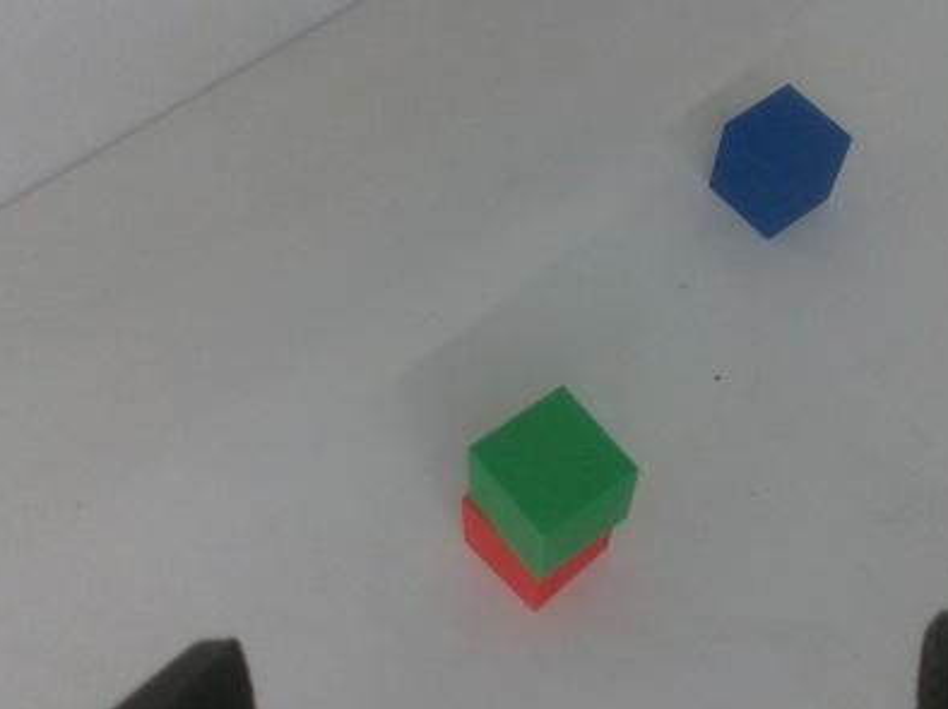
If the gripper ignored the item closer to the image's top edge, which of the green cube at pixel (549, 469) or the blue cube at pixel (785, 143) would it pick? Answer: the green cube
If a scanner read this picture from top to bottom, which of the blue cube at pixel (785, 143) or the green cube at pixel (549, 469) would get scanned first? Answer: the blue cube
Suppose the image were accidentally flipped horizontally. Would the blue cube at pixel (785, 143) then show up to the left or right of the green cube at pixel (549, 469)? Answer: left
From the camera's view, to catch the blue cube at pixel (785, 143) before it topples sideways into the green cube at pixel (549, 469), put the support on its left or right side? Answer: left
